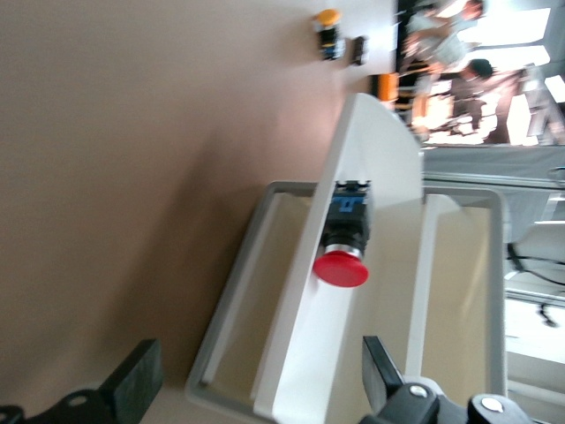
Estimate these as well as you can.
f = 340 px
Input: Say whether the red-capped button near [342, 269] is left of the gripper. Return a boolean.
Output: false
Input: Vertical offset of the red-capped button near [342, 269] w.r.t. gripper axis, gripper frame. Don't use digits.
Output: up eight millimetres
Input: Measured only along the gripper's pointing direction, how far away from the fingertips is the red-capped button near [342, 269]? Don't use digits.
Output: one hundred sixteen millimetres
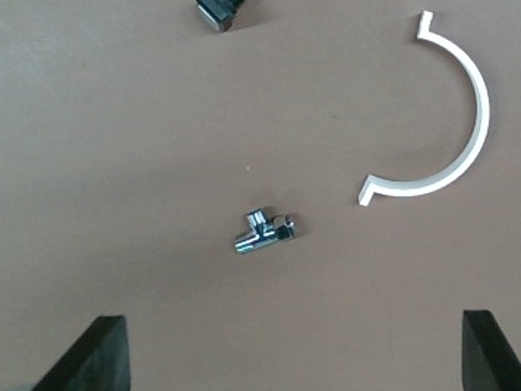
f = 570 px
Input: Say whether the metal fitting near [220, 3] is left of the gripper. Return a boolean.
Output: true
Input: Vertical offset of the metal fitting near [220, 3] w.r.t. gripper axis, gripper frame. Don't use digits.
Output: up one hundred twenty-eight millimetres
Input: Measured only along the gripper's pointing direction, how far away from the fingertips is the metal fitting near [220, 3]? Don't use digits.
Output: three hundred fifty-one millimetres
